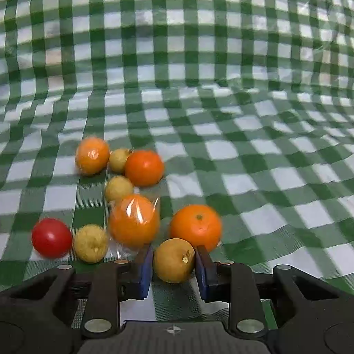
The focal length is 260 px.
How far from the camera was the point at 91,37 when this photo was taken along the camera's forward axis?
0.43m

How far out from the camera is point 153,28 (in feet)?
1.48

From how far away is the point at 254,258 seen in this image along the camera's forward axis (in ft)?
0.58

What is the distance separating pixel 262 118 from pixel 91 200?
0.28 meters

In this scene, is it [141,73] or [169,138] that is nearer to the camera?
[169,138]

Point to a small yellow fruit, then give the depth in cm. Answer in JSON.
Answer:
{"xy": [173, 258], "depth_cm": 13.1}

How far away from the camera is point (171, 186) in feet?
0.81

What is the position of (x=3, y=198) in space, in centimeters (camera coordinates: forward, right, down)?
(22.2, -17.7, 2.0)

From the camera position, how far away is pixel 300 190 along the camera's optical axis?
24.8 cm

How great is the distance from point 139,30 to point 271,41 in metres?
0.28

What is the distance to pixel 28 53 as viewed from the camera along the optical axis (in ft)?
1.36

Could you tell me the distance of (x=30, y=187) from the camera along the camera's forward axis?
23.9cm

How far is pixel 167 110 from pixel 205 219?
0.25 metres

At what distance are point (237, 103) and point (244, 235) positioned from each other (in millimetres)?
282

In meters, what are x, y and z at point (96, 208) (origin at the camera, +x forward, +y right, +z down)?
(0.221, -0.071, 0.027)

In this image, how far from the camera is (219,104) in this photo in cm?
41.5

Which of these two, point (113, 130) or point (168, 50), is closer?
point (113, 130)

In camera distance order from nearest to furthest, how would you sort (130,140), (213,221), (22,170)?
1. (213,221)
2. (22,170)
3. (130,140)
